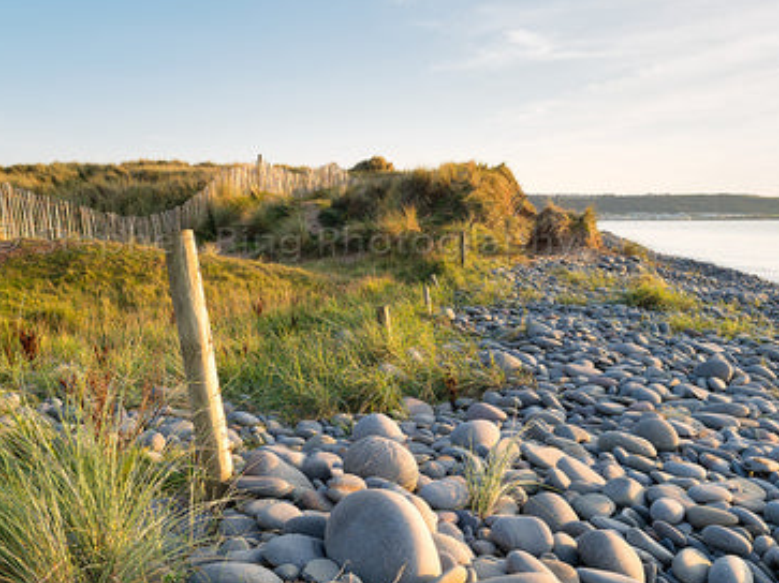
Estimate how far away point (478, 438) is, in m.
4.105
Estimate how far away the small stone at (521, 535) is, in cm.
289.6
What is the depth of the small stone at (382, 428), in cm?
407.4
